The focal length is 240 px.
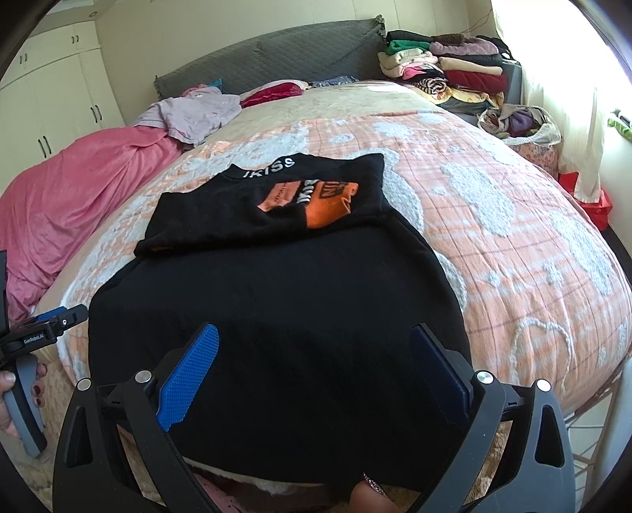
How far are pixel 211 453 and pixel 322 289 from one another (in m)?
0.175

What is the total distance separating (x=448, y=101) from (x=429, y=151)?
4.289 feet

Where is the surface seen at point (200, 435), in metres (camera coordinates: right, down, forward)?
(-0.096, 0.150, 0.148)

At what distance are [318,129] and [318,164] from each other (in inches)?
11.34

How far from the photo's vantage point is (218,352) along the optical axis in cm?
18.1

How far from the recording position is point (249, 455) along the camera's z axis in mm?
132

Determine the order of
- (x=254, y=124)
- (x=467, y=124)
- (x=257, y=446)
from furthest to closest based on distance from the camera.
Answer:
(x=254, y=124)
(x=467, y=124)
(x=257, y=446)

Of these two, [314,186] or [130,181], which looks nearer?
[314,186]

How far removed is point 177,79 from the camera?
1.534m

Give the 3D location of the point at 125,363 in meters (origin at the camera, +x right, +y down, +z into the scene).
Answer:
(-0.207, 0.115, 0.187)

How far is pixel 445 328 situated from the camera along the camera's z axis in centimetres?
15.5

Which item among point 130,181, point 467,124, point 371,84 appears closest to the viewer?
point 467,124

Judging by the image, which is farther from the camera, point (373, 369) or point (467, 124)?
point (467, 124)

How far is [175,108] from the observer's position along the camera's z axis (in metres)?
0.792

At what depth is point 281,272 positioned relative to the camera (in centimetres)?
22.5

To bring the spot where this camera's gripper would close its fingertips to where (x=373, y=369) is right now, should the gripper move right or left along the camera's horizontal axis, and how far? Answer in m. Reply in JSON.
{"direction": "right", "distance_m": 0.041}

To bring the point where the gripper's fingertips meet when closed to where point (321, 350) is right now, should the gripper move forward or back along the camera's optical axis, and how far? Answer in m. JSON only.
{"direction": "forward", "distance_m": 0.039}

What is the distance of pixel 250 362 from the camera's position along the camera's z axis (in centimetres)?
17.4

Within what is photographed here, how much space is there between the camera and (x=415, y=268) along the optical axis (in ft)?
0.653

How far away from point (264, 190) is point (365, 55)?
6.478ft

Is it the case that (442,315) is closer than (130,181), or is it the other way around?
(442,315)

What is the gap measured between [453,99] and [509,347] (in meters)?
1.676

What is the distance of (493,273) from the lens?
7.20 inches

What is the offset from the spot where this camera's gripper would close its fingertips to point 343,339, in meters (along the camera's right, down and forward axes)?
(0.020, 0.023, 0.040)

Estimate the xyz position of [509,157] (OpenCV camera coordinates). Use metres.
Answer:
(0.396, -0.206, 0.338)

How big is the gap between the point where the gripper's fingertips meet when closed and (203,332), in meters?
0.060

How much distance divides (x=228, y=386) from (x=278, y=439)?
0.193 feet
